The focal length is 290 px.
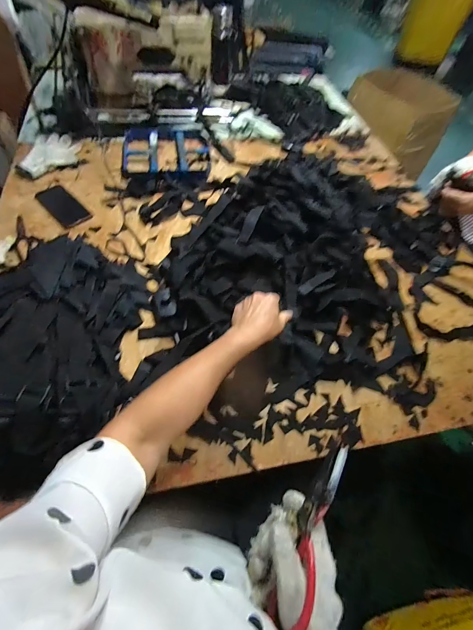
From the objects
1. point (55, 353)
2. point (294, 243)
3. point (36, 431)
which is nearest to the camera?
point (36, 431)

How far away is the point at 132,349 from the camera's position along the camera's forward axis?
0.58 metres

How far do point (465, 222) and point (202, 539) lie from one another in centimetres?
108.3

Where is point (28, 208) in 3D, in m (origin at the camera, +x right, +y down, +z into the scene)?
(-0.543, -0.278, 0.761)

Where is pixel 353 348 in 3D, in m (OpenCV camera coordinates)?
(0.232, 0.067, 0.582)

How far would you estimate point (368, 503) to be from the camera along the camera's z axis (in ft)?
3.76

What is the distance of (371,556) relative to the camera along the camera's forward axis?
1.04 meters

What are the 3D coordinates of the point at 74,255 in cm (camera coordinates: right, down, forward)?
(-28.8, -10.6, 51.9)

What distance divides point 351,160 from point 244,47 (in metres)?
1.53

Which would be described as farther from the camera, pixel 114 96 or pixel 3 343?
pixel 114 96

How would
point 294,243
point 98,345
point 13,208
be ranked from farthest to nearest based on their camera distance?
point 13,208 → point 294,243 → point 98,345

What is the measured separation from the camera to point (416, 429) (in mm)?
542

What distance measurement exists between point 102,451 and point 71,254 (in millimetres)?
371

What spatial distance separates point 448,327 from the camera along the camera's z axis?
65.3 centimetres

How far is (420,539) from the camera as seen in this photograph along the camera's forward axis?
1061 mm

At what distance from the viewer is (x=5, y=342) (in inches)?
16.25

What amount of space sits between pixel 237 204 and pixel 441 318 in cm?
53.5

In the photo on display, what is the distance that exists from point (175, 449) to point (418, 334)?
0.55 m

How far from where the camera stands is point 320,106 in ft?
3.55

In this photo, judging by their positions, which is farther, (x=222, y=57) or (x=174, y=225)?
(x=222, y=57)

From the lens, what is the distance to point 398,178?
0.97m

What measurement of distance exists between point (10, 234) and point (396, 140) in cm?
206.3

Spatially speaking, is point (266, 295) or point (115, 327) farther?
point (115, 327)
